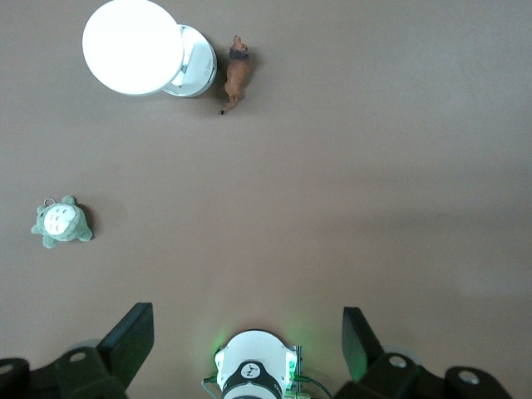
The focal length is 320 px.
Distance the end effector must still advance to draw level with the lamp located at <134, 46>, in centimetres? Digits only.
23.5
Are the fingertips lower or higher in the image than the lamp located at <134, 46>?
lower
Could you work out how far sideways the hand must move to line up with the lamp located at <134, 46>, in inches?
5.9 to the left
